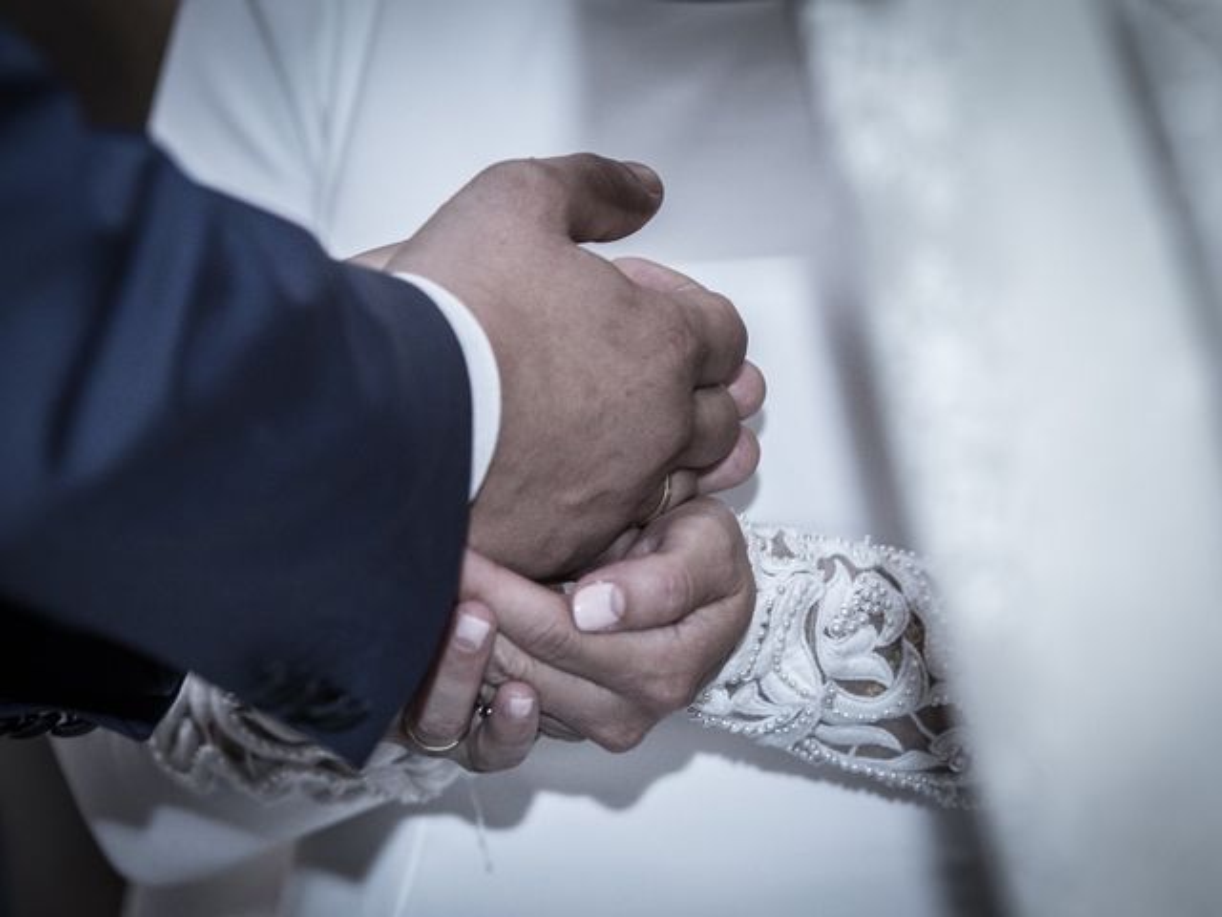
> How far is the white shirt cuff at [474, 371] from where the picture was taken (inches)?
21.5
